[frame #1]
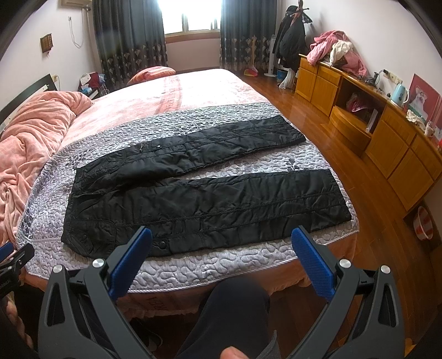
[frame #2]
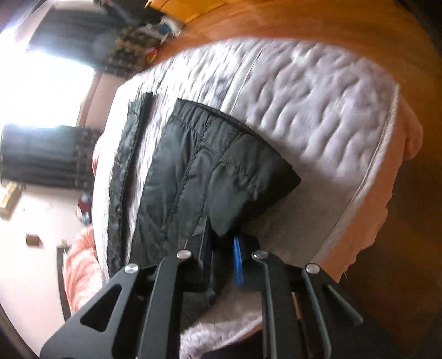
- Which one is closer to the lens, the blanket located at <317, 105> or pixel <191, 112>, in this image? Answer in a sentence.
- The nearer one is the blanket located at <317, 105>.
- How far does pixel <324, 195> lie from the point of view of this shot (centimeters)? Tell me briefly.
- About 11.9 cm.
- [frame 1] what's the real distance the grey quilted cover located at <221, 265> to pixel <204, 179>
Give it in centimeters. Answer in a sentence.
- They're about 24.1 cm apart.
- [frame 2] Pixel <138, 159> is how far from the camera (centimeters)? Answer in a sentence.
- The depth is 34.9 cm.
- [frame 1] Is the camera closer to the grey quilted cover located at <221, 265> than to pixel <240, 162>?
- Yes.
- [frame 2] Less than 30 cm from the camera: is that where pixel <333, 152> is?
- Yes.
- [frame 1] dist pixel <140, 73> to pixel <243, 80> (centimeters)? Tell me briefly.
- About 177.9 cm, straight-line.
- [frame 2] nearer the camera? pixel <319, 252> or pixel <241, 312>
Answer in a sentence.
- I'd say pixel <319, 252>.
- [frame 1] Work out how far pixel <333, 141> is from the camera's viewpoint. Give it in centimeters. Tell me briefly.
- 144.7 cm from the camera.
